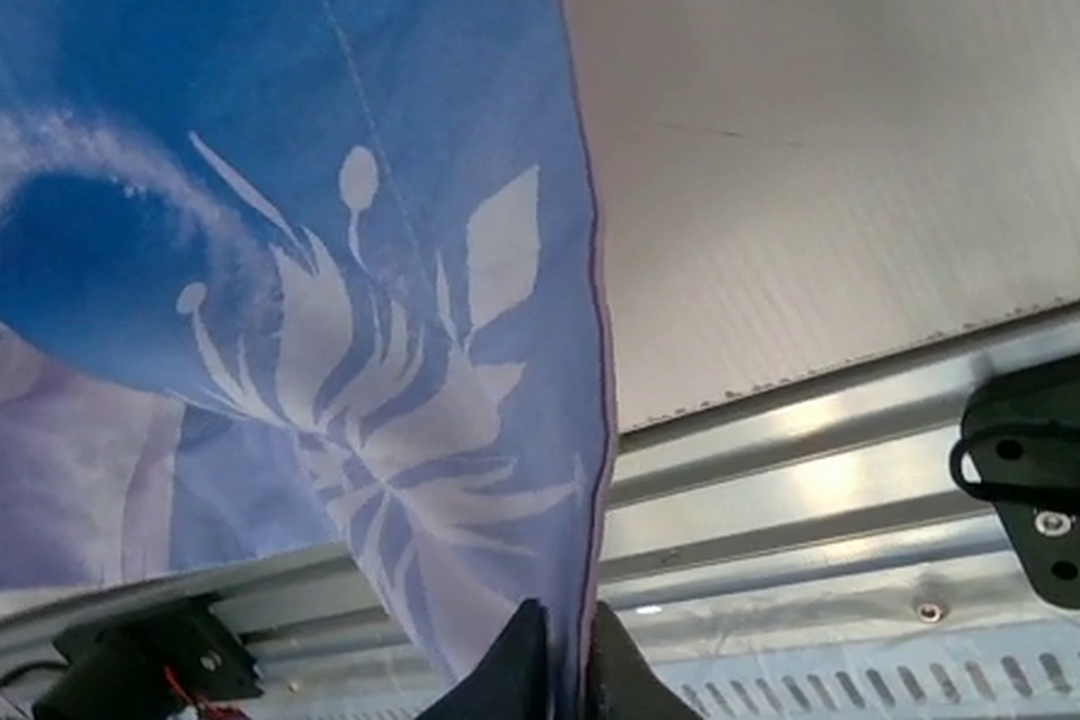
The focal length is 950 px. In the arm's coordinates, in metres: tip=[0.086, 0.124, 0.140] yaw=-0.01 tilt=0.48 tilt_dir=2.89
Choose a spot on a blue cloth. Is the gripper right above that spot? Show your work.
Blue cloth: pixel (175, 97)
Where the gripper would land: (809, 243)
Gap right in the image ≈ -0.175 m
Gap up in the image ≈ 0.015 m
Image right, in the arm's axes = (cos(yaw), sin(yaw)) = (cos(-0.01), sin(-0.01)) = (1.000, -0.010)
Image up, in the arm's axes = (-sin(yaw), cos(yaw)) = (0.010, 1.000)
Move = gap right × image right + gap up × image up = -0.175 × (1.000, -0.010) + 0.015 × (0.010, 1.000) = (-0.175, 0.017) m
New position = tip + move = (0.086, 0.124) + (-0.175, 0.017) = (-0.089, 0.141) m
Distance to move = √((-0.175)² + 0.017²) = 0.176 m
Lined up (within 0.02 m)? 0.176 ≥ 0.02, so no
